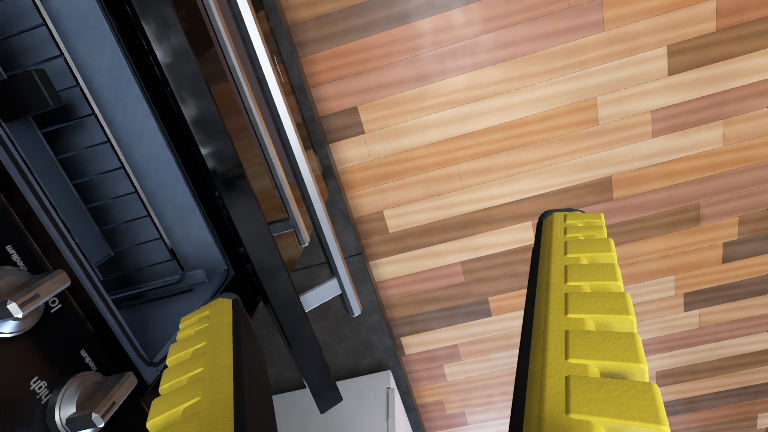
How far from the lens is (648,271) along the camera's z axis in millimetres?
1146

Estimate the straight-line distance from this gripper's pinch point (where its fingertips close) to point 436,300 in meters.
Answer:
1.092

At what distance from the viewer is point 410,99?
974 mm

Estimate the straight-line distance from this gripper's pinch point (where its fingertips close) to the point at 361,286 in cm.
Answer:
99.3

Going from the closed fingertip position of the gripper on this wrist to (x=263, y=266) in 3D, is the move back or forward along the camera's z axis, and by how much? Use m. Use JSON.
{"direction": "forward", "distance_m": 0.114}

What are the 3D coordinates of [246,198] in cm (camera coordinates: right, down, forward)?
(-8.7, -1.1, 23.9)

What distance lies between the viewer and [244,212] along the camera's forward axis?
0.240m

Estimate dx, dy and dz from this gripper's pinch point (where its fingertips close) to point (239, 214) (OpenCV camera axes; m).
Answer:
(-0.094, -0.027, 0.101)

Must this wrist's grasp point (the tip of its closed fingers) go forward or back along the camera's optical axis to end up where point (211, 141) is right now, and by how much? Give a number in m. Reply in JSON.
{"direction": "forward", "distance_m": 0.086}

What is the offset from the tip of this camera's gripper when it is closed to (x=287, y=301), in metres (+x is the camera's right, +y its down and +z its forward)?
(-0.070, 0.034, 0.127)

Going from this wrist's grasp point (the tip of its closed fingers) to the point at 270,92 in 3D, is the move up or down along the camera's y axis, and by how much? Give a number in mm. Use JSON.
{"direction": "up", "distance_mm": 111}

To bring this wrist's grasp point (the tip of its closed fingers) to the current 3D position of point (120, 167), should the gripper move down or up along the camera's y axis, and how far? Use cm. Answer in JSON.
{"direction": "up", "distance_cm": 7.3}

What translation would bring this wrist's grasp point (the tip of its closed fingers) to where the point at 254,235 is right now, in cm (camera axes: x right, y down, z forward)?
(-8.7, -1.3, 10.8)

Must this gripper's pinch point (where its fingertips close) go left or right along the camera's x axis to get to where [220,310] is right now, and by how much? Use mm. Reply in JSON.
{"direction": "left", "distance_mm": 57}

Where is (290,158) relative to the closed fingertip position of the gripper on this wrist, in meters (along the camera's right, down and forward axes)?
(-0.071, -0.068, 0.139)

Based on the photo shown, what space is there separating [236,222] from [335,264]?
0.306ft

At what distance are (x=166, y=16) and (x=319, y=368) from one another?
0.813ft

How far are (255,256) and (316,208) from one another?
0.062 meters

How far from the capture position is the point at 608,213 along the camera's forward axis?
1.081 m

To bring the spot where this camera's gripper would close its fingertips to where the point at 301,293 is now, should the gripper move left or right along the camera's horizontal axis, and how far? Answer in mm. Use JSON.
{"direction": "left", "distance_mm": 68}
